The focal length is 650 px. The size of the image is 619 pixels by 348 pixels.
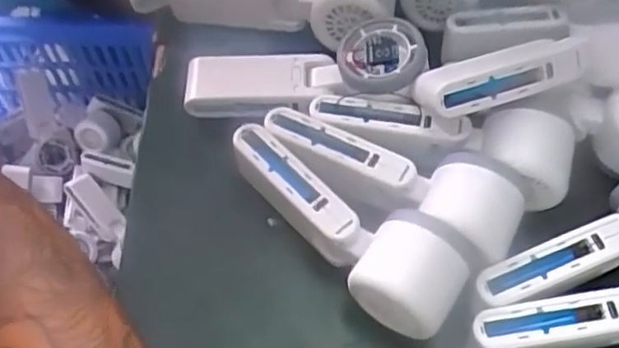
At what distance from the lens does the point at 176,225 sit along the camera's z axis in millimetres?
450

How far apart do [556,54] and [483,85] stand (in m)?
0.05

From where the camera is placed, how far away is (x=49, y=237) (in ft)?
1.10

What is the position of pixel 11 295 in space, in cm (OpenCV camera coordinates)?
(-14.0, 5.7, 31.2)

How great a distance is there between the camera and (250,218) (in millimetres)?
428

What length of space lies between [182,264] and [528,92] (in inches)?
9.75

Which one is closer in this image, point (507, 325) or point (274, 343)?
point (507, 325)

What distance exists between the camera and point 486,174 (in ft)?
1.27

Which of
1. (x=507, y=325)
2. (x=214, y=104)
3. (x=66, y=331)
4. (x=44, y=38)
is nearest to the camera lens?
(x=66, y=331)

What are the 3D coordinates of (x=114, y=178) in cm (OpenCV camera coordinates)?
(-27.6, 0.5, 92.9)

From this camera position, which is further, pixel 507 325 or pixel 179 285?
pixel 179 285

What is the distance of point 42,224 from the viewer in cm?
34.0

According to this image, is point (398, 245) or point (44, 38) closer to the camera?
point (398, 245)

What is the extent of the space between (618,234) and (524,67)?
0.11 metres

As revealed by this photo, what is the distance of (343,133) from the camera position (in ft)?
1.34

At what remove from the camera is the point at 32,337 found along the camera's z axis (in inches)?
11.98

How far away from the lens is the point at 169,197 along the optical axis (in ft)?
1.49

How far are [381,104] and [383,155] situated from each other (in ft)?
0.13

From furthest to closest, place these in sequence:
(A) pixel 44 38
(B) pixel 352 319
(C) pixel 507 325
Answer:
1. (A) pixel 44 38
2. (B) pixel 352 319
3. (C) pixel 507 325

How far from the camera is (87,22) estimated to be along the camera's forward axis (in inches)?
33.34

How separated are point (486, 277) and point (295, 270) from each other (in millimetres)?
117

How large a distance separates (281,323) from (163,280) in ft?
0.30

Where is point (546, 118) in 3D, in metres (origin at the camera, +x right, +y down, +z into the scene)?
(0.145, -0.034, 0.396)
